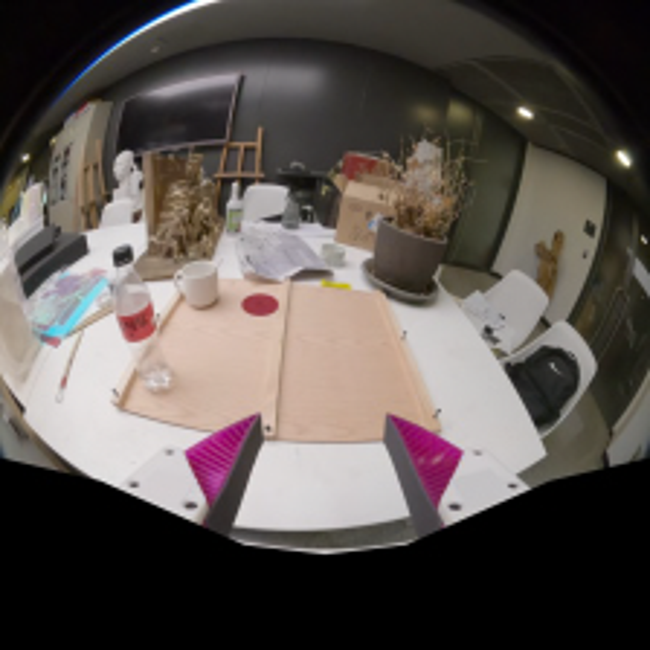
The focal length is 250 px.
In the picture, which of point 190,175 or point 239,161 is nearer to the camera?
point 190,175

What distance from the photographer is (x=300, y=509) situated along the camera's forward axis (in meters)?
0.262

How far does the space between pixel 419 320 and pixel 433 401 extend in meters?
0.275

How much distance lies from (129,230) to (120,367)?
3.381 ft

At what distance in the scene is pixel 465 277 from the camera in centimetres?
316.7

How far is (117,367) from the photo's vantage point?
0.365 metres

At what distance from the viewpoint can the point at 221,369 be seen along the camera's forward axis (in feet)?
1.388

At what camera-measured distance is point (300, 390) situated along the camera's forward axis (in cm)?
42.2

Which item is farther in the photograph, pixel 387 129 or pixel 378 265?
pixel 387 129

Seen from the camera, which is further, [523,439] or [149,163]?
[149,163]

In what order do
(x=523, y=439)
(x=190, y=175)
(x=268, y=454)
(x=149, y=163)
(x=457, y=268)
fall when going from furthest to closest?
1. (x=457, y=268)
2. (x=190, y=175)
3. (x=149, y=163)
4. (x=523, y=439)
5. (x=268, y=454)

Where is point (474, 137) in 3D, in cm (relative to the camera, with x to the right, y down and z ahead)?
(185.0, -232.4, 205.1)

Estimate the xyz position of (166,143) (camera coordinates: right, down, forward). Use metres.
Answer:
(-1.629, -1.835, 1.643)

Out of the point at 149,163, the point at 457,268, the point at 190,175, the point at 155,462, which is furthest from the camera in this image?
the point at 457,268

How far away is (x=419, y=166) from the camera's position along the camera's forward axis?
636 millimetres

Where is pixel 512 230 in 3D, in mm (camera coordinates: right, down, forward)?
(2960, -1482, 3005)

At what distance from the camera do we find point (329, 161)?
2.174 metres

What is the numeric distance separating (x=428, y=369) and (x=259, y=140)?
2468 mm

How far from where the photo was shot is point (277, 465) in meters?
0.310

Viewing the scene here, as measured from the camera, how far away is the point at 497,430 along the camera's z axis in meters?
0.389

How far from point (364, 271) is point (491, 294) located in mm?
1123

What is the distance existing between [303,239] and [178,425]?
0.874m

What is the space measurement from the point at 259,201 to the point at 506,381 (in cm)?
188.4
